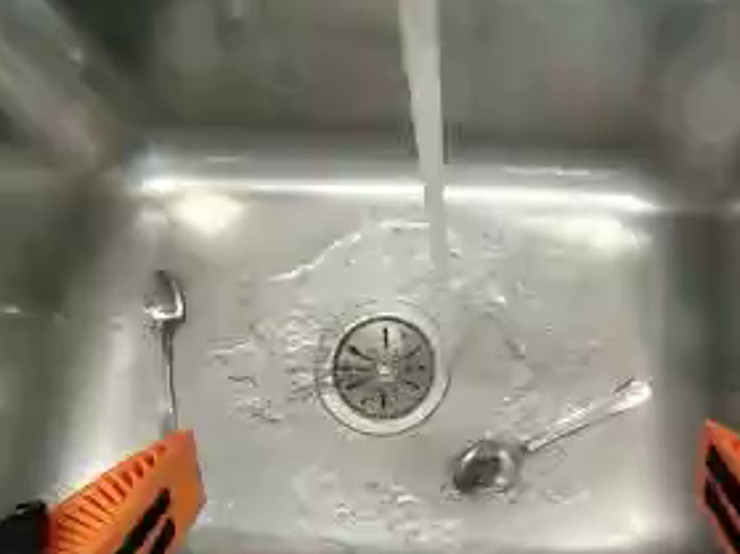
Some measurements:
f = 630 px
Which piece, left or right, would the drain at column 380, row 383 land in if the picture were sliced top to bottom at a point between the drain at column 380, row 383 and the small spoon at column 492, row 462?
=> left
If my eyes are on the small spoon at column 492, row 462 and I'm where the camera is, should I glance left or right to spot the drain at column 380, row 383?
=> left
